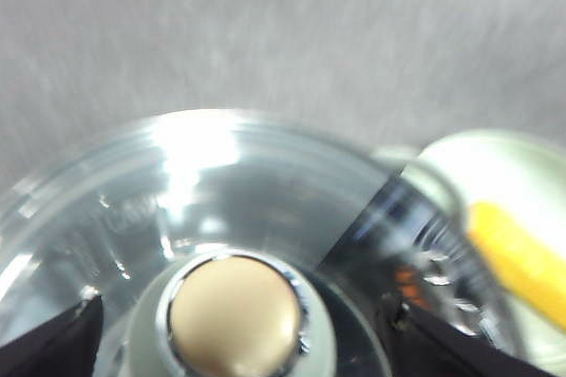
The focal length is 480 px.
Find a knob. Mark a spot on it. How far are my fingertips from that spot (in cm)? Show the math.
Where the fingertips would meet: at (241, 308), depth ≈ 13.3 cm
Knob: at (234, 322), depth ≈ 14.1 cm
Forward = object depth - fingertip depth = 14.1 - 13.3 = 0.8 cm
Right of the fingertips ≈ -0.2 cm
Down from the fingertips ≈ 0.6 cm
Straight-line distance = √(forward² + right² + down²) = √(0.8² + (-0.2)² + 0.6²) = 1.0 cm
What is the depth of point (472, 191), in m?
0.403
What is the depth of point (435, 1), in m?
0.540
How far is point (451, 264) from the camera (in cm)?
22.1
